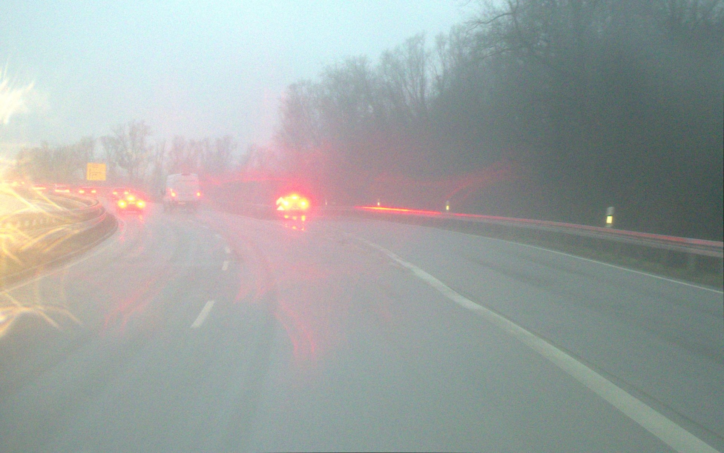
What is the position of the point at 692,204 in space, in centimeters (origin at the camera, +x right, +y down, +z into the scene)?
(967, -50, 3750)

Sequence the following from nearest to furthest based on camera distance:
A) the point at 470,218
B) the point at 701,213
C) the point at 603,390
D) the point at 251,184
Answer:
the point at 603,390, the point at 701,213, the point at 470,218, the point at 251,184

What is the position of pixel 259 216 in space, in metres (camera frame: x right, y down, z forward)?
(-5.72, -0.29, 73.97)

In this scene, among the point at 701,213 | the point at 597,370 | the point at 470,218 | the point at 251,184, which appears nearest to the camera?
the point at 597,370

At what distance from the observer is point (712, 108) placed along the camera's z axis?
116 ft

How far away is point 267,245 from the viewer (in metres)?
73.9

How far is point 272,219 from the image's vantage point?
74056mm

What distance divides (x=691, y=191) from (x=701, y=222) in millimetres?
940

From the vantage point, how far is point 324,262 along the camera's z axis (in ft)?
243

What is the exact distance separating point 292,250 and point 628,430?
215 ft

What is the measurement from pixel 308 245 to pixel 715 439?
6599 centimetres

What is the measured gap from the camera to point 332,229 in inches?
2917

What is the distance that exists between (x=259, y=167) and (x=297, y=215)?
347 centimetres

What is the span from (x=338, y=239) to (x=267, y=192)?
4.89 meters

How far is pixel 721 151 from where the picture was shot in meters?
34.4

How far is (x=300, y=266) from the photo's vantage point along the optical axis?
74033mm

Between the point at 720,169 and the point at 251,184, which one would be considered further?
the point at 251,184

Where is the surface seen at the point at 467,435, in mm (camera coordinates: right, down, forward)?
(708, 1397, 8519)

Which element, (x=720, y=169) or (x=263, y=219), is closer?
(x=720, y=169)

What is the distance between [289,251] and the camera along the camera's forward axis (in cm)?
7407

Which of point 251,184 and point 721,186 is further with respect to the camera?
point 251,184

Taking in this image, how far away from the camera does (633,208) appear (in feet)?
110

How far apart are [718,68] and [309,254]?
42.3m
